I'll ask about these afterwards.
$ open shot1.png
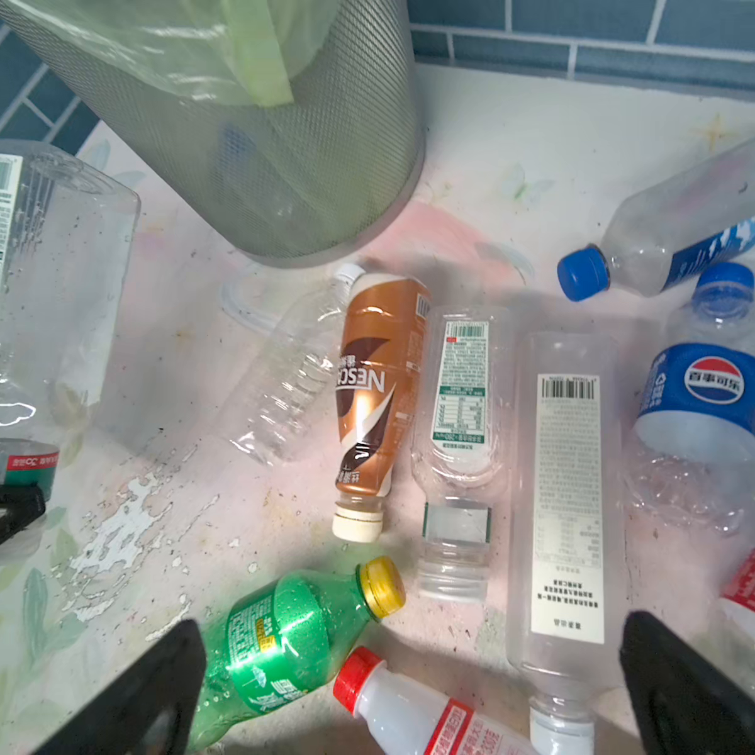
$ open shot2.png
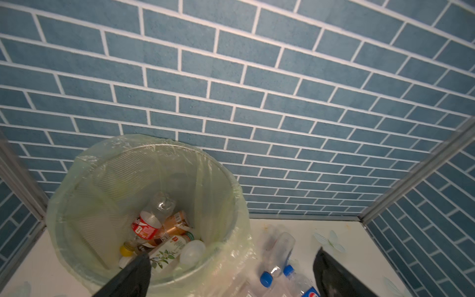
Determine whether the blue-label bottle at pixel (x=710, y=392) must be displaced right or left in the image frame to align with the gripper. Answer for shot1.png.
left

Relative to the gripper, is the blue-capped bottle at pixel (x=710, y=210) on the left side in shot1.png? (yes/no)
no

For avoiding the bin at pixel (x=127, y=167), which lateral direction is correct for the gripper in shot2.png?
right

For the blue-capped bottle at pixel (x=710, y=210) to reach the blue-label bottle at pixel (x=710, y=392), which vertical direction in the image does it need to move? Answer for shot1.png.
down

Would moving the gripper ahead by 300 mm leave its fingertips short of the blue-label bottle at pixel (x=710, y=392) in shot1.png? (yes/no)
no

